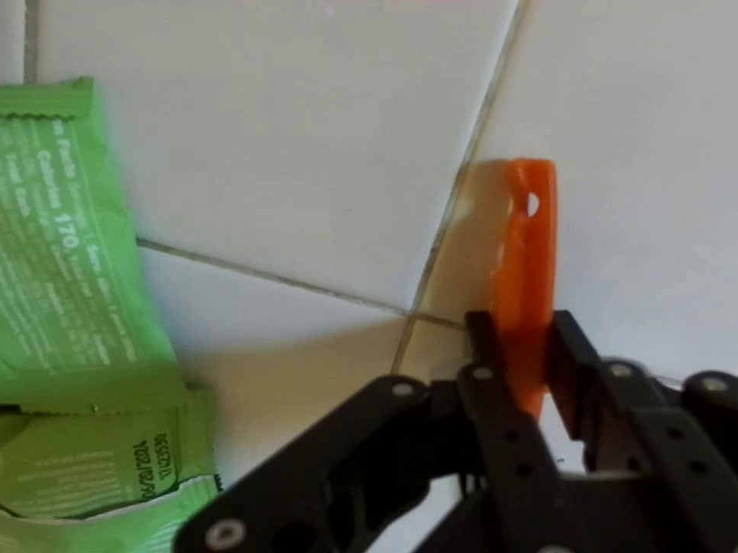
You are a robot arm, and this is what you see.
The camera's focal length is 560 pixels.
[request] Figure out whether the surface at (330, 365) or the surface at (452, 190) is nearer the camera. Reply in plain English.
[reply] The nearer to the camera, of the surface at (452, 190) and the surface at (330, 365), is the surface at (452, 190).
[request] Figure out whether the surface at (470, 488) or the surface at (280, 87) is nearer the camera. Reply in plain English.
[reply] The nearer to the camera, of the surface at (280, 87) and the surface at (470, 488), is the surface at (470, 488).
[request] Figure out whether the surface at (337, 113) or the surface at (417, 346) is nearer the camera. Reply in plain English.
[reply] The nearer to the camera, of the surface at (417, 346) and the surface at (337, 113), is the surface at (337, 113).
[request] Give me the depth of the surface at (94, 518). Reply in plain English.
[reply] The distance from the camera to the surface at (94, 518) is 18.7 cm.
